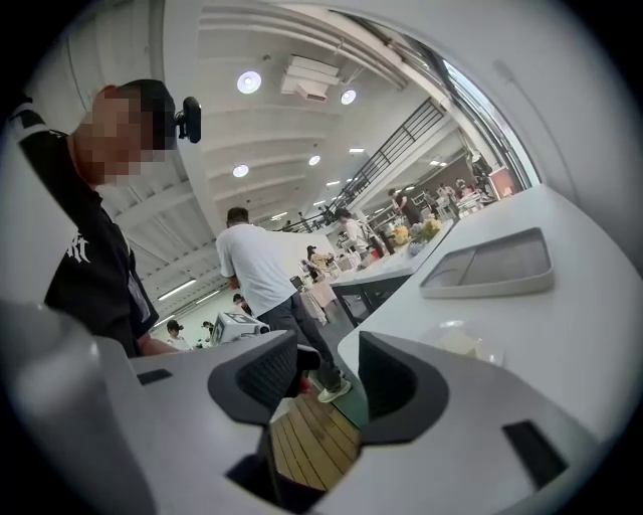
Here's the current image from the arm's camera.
Input: From where this photo was taken, how far away is the point at x=290, y=349 (mm)?
Output: about 97 millimeters
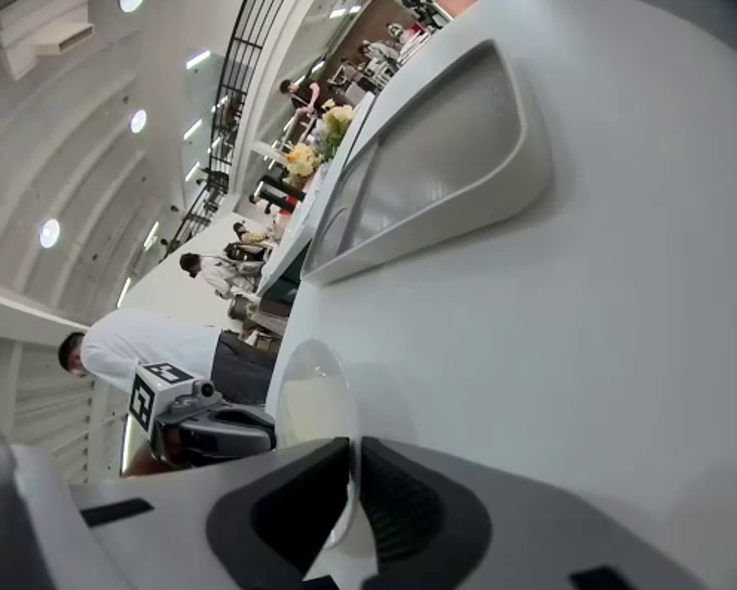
Input: From where this photo was taken, how far away is the point at x=415, y=354 (mm)?
Output: about 135 millimeters
